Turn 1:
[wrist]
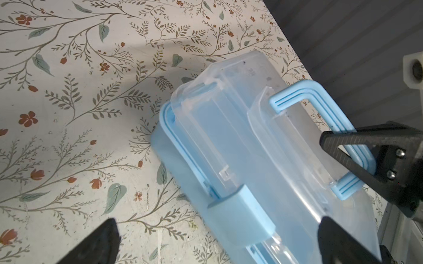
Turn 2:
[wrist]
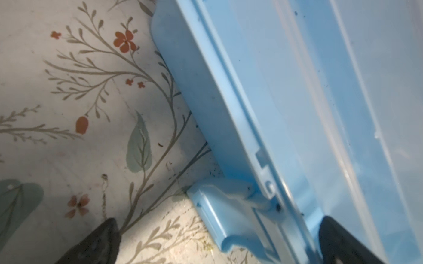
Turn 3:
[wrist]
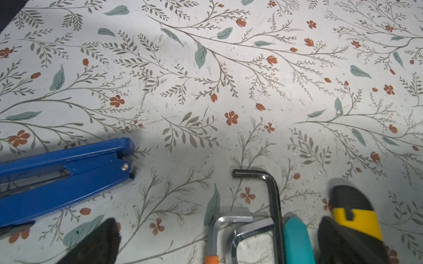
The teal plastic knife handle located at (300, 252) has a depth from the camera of 18.4 cm.
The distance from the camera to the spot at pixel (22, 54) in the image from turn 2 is 9.6 cm.
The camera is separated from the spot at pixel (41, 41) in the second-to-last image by 10.0 cm.
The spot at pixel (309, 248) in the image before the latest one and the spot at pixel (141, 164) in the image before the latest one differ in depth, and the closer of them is the spot at pixel (309, 248) in the image before the latest one.
